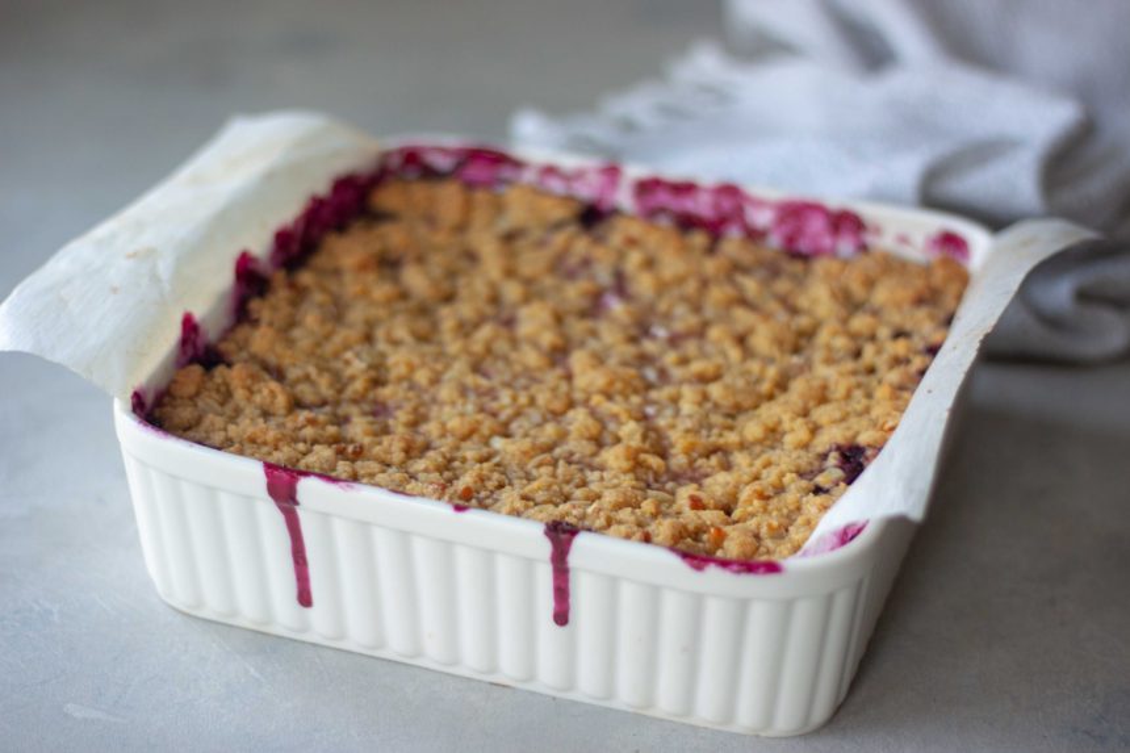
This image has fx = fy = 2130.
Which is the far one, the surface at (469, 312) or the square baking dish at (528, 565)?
The more distant is the surface at (469, 312).
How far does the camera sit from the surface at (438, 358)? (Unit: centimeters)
71.0 centimeters, roughly.
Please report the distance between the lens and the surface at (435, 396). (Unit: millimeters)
I'd say 689 millimeters.
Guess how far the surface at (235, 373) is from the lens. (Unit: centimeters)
It's about 67.6 centimeters away.
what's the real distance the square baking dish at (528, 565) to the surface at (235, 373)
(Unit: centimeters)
Estimated: 13.2 centimeters.
